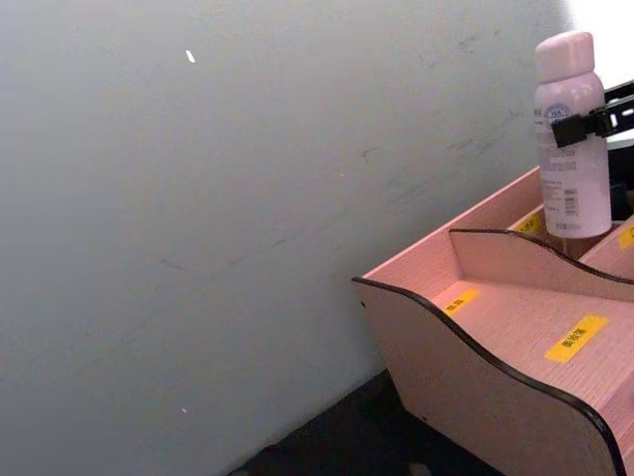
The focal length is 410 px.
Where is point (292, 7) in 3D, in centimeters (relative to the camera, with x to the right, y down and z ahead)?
(-2.6, -24.3, 42.4)

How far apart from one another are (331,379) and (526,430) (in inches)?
10.18

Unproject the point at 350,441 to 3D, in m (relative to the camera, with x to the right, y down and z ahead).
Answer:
(0.037, 0.228, 0.458)

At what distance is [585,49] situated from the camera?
312 millimetres

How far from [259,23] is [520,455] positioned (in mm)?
456

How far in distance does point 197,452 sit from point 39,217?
11.83 inches

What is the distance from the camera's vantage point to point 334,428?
0.48m

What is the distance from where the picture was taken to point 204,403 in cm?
45.5

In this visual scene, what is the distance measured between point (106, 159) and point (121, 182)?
0.03 m

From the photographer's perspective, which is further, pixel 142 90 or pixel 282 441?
pixel 282 441

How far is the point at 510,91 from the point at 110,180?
503 mm

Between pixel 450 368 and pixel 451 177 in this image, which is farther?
pixel 451 177

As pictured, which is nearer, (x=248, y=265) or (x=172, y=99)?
(x=172, y=99)

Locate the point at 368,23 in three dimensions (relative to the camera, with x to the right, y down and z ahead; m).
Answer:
(0.059, -0.243, 0.455)

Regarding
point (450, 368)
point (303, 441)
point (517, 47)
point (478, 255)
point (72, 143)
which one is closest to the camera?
point (450, 368)

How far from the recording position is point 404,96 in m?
0.48

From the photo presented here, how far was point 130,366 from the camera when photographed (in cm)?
42.1

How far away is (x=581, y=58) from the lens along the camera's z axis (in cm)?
31.4

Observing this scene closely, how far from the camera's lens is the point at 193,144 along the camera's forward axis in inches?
16.15

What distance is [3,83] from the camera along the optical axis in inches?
13.79

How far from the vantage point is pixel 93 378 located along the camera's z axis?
1.346ft

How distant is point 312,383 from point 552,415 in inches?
11.53

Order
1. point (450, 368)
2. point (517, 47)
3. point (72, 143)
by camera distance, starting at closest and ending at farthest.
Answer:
point (450, 368) → point (72, 143) → point (517, 47)
